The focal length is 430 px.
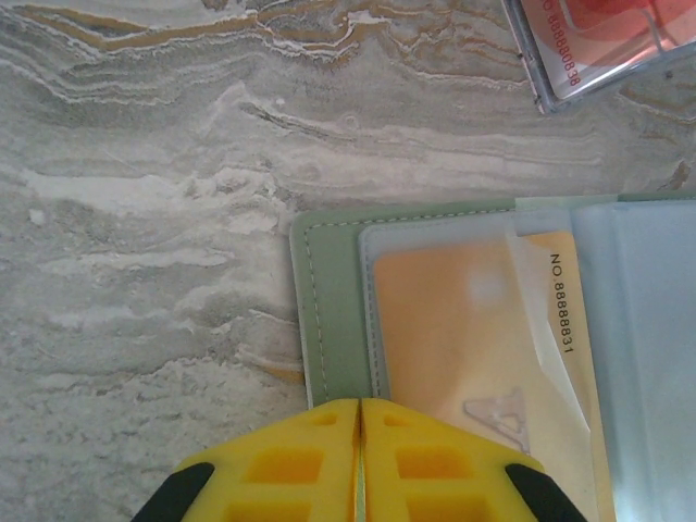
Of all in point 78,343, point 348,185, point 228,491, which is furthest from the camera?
point 348,185

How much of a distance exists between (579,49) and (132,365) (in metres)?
0.132

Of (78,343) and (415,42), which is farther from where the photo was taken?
(415,42)

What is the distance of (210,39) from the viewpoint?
3.60 inches

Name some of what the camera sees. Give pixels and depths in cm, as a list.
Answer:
- open card holder [327, 315]: 9.5 cm
- worktop [164, 163]: 8.6 cm
- red card [609, 45]: 10.7 cm

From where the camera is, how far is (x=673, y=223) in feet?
0.414

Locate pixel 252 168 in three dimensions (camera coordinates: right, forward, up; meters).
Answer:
(-0.022, 0.093, 0.020)

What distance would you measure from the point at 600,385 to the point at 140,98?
0.131m

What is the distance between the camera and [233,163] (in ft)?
0.300

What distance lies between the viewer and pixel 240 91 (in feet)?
0.305

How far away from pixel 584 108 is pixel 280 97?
3.72 inches

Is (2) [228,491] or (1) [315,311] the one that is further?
(1) [315,311]

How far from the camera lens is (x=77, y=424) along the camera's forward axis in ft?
0.256

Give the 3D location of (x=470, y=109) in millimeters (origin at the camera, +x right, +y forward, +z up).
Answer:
(32, 115, 41)

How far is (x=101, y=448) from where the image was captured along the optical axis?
0.259 ft

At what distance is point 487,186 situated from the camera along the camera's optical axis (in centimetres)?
11.5

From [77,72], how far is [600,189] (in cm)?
13.9

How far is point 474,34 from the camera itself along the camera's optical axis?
11.7 cm
